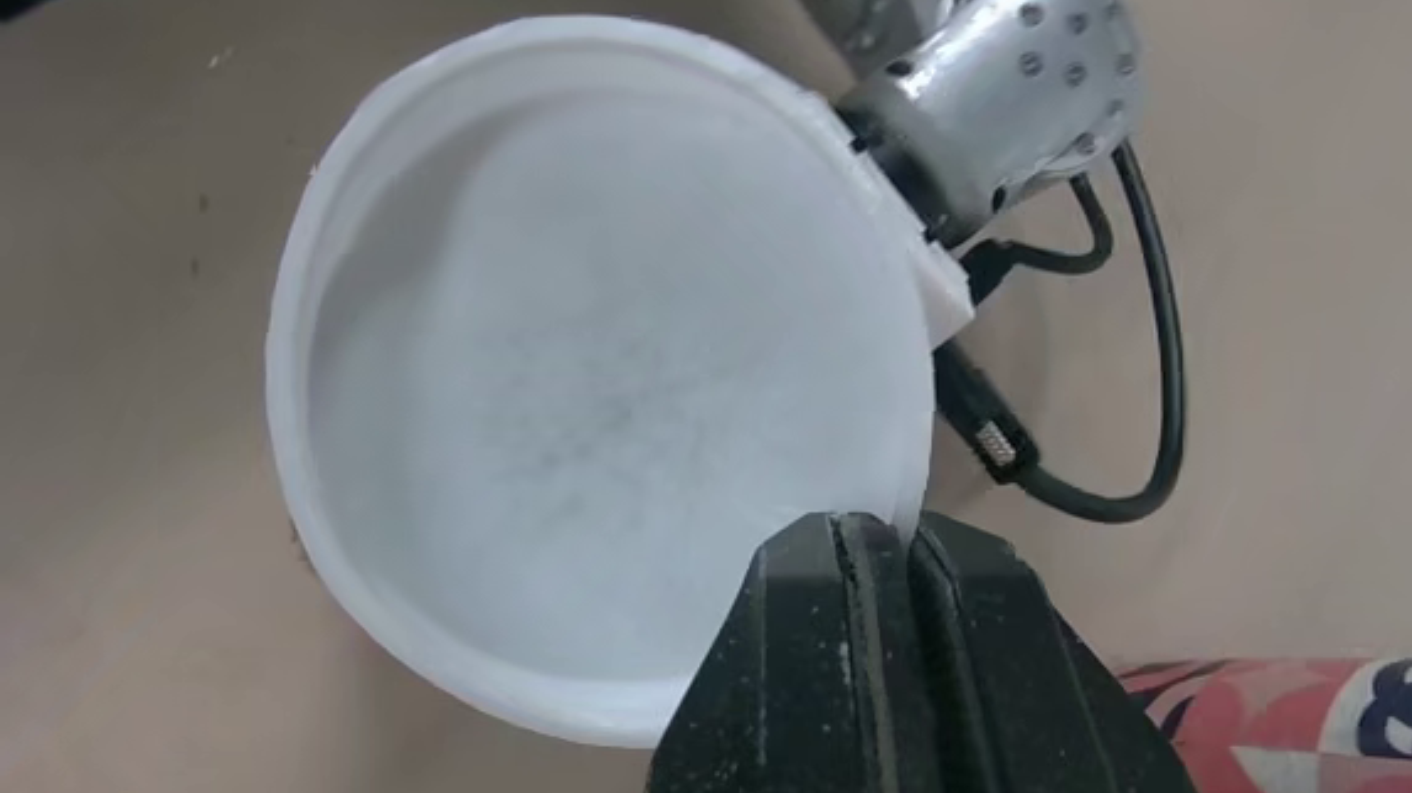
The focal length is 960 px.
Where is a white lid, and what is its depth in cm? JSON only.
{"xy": [604, 321], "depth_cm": 11.6}
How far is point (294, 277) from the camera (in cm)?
10.3
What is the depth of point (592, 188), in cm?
11.1
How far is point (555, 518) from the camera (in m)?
0.119
